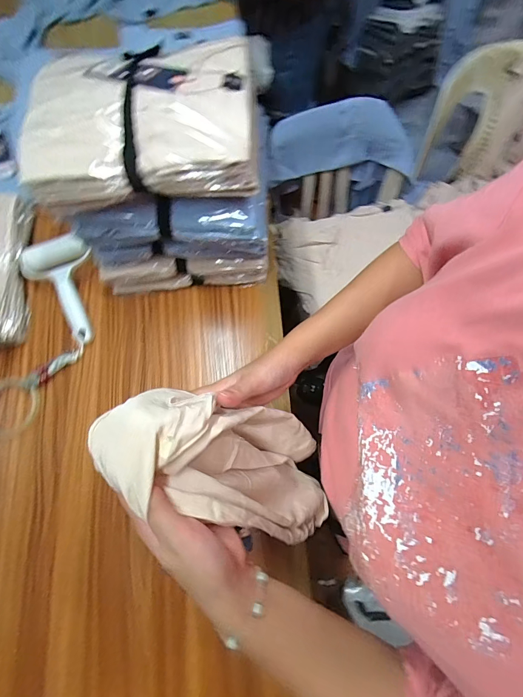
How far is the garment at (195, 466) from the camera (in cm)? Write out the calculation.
Edges: (87, 446), (319, 485)
True span ≈ 24.1 cm
Span in pixels = √((319 − 87)² + (485 − 446)²) = 235 px
Focal length ≈ 340 px
Depth = focal length × true span ÷ span in pixels = 340 × 24.1 ÷ 235 = 34.9 cm
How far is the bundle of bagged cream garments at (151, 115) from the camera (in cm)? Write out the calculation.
Edges: (19, 138), (256, 117)
True span ≈ 27.8 cm
Span in pixels = √((256 − 19)² + (138 − 117)²) = 238 px
Depth = focal length × true span ÷ span in pixels = 340 × 27.8 ÷ 238 = 39.7 cm
